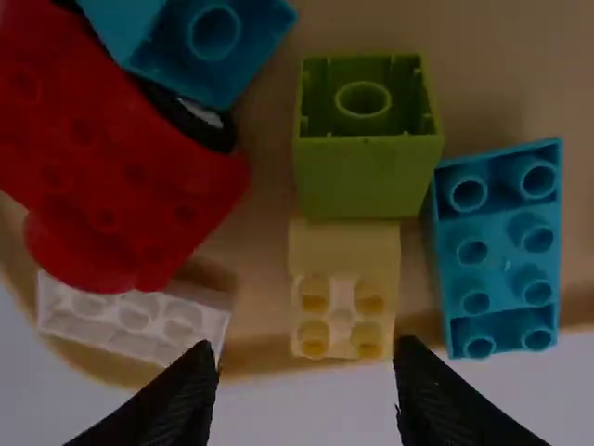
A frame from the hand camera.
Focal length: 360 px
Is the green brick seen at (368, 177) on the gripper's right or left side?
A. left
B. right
B
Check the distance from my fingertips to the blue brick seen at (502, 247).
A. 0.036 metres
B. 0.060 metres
B
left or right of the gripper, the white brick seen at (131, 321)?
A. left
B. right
A
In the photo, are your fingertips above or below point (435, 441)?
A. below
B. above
B
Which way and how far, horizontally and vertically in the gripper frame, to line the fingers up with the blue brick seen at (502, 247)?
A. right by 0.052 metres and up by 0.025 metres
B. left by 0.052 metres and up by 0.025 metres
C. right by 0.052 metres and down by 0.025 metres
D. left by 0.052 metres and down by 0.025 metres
A
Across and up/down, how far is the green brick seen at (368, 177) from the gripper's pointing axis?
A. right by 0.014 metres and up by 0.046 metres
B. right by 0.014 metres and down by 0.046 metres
A
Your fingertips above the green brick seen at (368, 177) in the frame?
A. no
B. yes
A
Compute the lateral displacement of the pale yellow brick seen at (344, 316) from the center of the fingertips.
right by 0.012 metres
